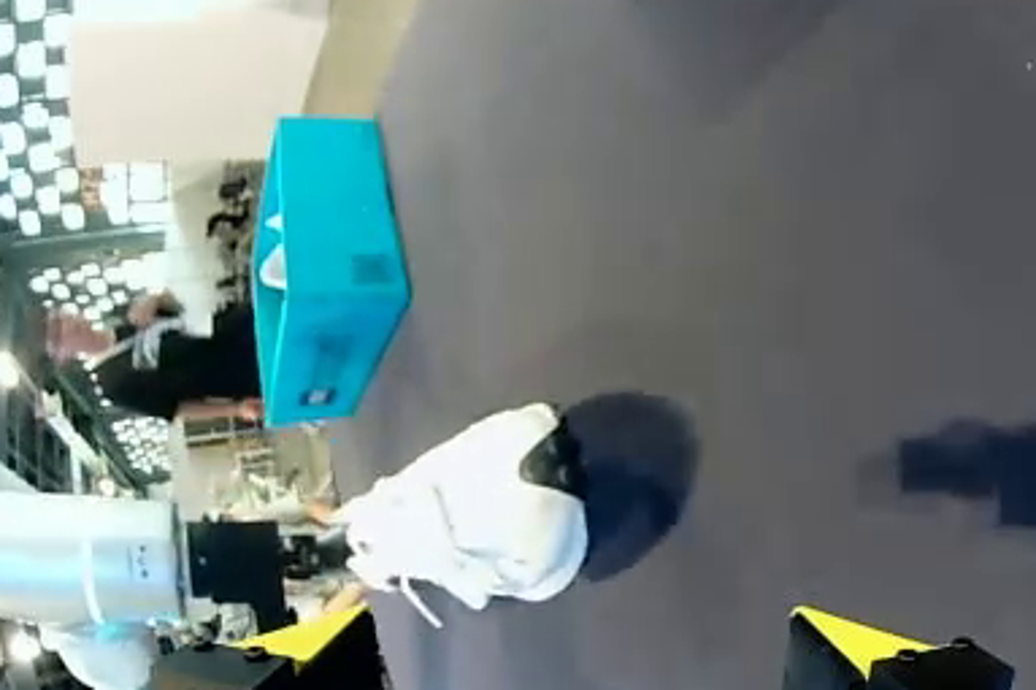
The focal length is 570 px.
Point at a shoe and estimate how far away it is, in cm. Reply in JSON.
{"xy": [482, 518], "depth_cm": 28.7}
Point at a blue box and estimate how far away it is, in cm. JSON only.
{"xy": [325, 328], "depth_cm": 59.9}
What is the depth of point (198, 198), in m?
5.543
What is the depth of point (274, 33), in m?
3.852
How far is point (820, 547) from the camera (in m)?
0.241
